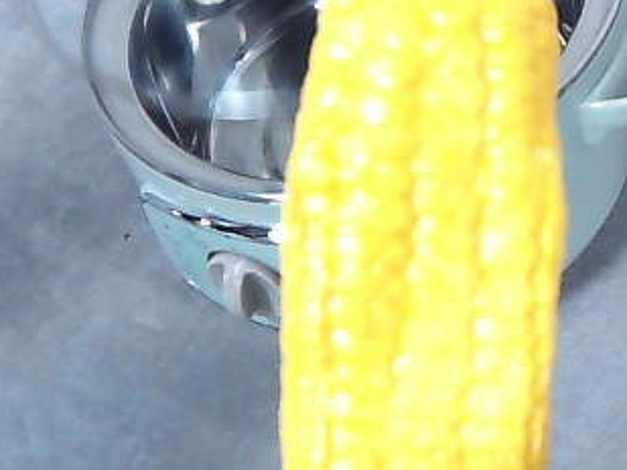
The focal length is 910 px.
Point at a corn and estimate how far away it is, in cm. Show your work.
Position in the image: (423, 217)
Endpoints: (282, 355), (550, 361)
Span in the image = √((550 − 282)² + (361 − 355)²) = 268 px
Actual span ≈ 3.3 cm
Distance = focal length × actual span ÷ span in the image = 910 × 3.3 ÷ 268 = 11.2 cm
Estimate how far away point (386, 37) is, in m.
0.11
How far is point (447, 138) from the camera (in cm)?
11.0
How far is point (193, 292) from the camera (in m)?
0.50
